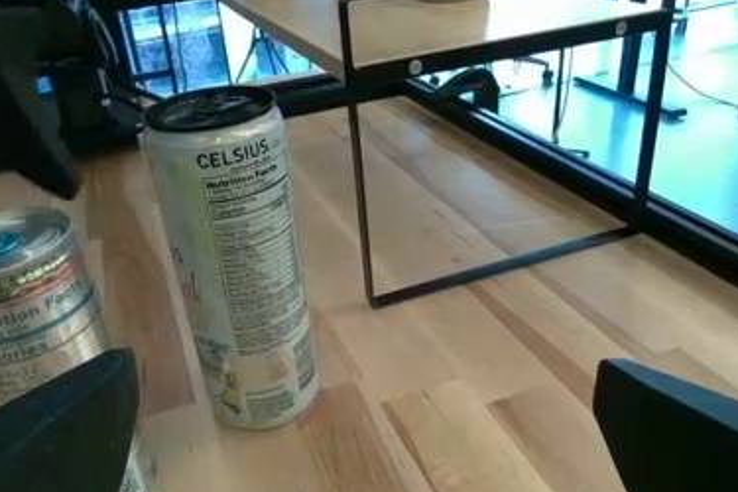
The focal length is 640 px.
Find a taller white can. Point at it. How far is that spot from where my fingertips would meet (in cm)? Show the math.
Where the fingertips would meet: pixel (382, 383), depth ≈ 10.9 cm
Taller white can: pixel (233, 252), depth ≈ 26.1 cm
Ahead = object depth − fingertip depth = 26.1 − 10.9 = 15.2 cm
Right of the fingertips ≈ -4.6 cm
Down from the fingertips ≈ -2.7 cm
Total distance = √(ahead² + right² + down²) = √(15.2² + (-4.6)² + (-2.7)²) = 16.1 cm
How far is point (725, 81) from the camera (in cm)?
326.0
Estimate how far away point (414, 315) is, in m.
0.386
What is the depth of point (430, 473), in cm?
28.4
